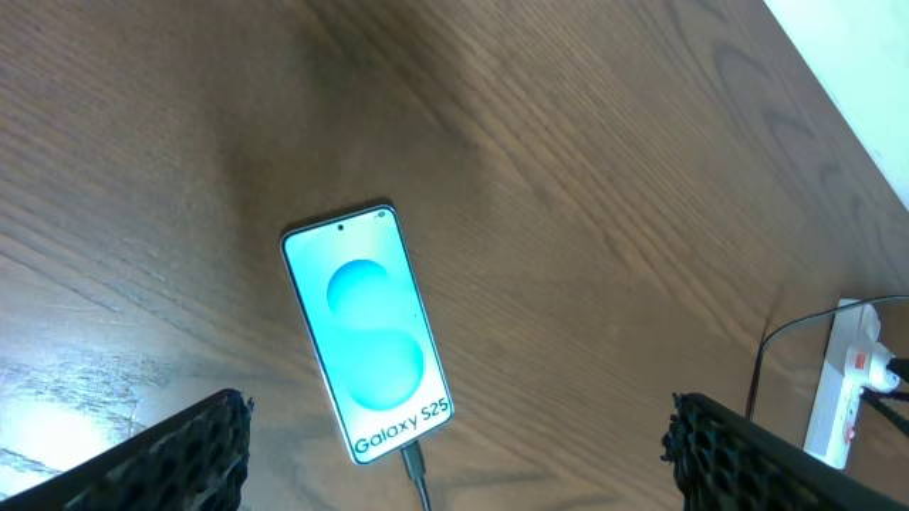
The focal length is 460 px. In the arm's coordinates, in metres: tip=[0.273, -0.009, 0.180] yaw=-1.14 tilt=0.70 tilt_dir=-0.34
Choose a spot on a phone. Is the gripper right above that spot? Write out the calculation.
Phone: at (345, 253)
Spot straight below the gripper: (285, 320)
Error right in the image ~ 0.032 m
Error up in the image ~ 0.038 m
Image right, in the arm's axes = (cos(yaw), sin(yaw)) = (cos(-1.14), sin(-1.14)) = (0.418, -0.909)
Image up, in the arm's axes = (-sin(yaw), cos(yaw)) = (0.909, 0.418)
Move = error right * image right + error up * image up = 0.032 * (0.418, -0.909) + 0.038 * (0.909, 0.418) = (0.048, -0.013) m
New position = tip + move = (0.273, -0.009) + (0.048, -0.013) = (0.321, -0.022) m
Length of the move = sqrt(0.048**2 + (-0.013)**2) = 0.050 m
Lined up (within 0.02 m)? 0.050 >= 0.02, so no
